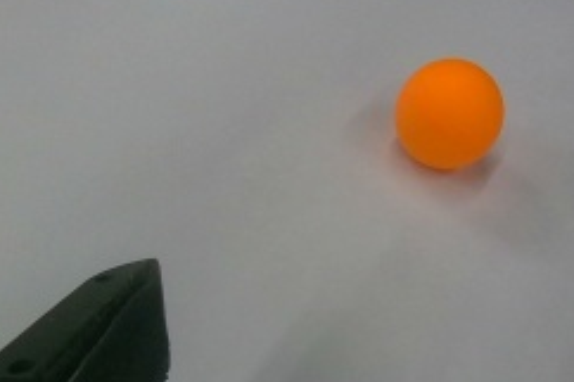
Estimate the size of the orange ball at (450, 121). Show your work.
Actual size ≈ 3.8 cm
Edge pixels: (450, 60), (450, 169)
Size in pixels = 169 - 60 = 109 px
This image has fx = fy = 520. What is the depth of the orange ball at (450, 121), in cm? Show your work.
Depth = focal length * actual size / size in pixels = 520 * 3.8 / 109 = 18.1 cm
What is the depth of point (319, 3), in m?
0.264
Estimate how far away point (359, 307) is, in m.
0.162
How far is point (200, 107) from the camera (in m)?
0.207
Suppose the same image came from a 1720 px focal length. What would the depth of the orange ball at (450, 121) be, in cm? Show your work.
Depth = focal length * actual size / size in pixels = 1720 * 3.8 / 109 = 60.0 cm
